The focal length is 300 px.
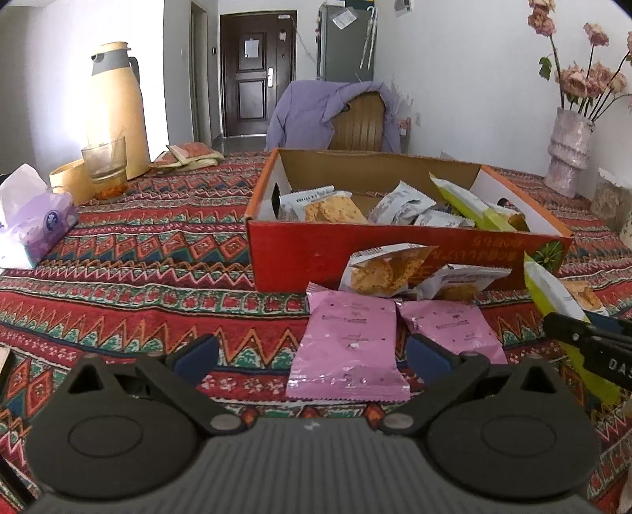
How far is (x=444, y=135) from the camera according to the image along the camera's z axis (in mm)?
1449

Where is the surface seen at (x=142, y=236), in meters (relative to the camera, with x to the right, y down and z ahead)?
(-0.216, -0.035, 0.328)

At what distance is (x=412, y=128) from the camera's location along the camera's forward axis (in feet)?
6.079

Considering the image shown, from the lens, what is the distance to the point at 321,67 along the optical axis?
253.1 centimetres

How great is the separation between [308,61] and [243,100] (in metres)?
1.193

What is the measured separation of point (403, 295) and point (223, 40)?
194.89 inches

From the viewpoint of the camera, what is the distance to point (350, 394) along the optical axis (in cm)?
16.8

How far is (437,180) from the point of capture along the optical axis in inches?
12.75

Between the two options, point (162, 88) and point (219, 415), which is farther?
point (162, 88)

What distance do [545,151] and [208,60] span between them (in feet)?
13.489

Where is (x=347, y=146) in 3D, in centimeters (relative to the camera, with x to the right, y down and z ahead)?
(14.5, -49.2, 116.9)

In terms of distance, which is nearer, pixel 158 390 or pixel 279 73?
pixel 158 390

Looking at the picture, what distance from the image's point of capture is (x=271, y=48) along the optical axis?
3628 millimetres

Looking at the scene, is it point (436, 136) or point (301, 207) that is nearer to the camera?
point (301, 207)

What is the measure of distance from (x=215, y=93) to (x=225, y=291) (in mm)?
4531

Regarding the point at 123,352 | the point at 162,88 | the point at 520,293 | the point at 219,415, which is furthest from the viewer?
the point at 162,88

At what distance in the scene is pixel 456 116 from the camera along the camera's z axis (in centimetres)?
130.1

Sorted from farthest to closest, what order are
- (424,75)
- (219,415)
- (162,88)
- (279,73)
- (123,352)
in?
(279,73) → (162,88) → (424,75) → (123,352) → (219,415)

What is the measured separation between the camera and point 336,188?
427mm

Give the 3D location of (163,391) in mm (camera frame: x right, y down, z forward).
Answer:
(-40, 34, 66)

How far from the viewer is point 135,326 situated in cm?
20.8

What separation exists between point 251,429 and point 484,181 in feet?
1.528

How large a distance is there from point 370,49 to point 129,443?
3280mm
